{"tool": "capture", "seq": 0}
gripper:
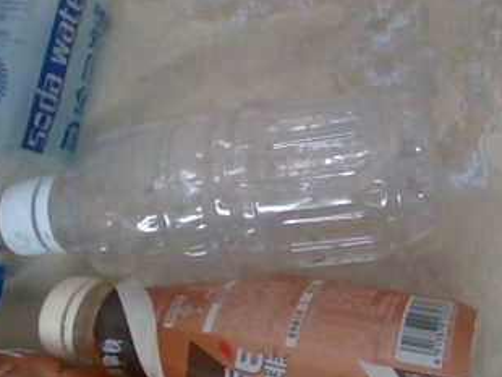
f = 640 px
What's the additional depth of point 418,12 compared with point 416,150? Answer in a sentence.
The distance from the camera to point 418,12 exceeds that to point 416,150 by 6.3 cm.

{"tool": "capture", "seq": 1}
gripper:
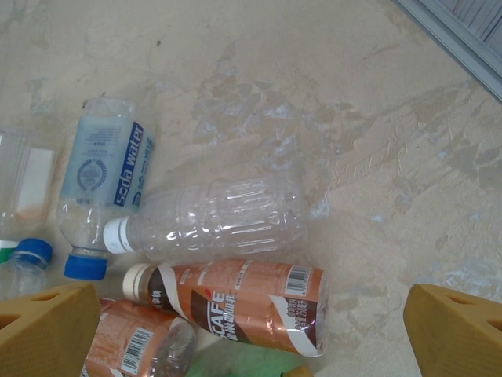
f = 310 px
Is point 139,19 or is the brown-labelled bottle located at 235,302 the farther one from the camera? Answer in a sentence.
Between point 139,19 and the brown-labelled bottle located at 235,302, the greater distance from the camera belongs to point 139,19.

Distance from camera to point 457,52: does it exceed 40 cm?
no

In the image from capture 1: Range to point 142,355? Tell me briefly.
In camera coordinates, point 142,355 has a depth of 20.4 cm.

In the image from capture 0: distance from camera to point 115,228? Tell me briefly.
The camera's distance to point 115,228 comes out to 22.6 cm.

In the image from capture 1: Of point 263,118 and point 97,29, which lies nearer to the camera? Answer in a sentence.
Weighing point 263,118 against point 97,29 for camera distance, the nearer is point 263,118.

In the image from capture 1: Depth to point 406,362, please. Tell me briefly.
From the lens, point 406,362 is about 22.5 cm away.

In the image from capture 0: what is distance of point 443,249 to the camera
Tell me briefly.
Point 443,249 is at a depth of 24.9 cm.

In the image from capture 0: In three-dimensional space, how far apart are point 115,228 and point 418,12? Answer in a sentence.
The actual distance between point 115,228 and point 418,12 is close to 15.2 cm.

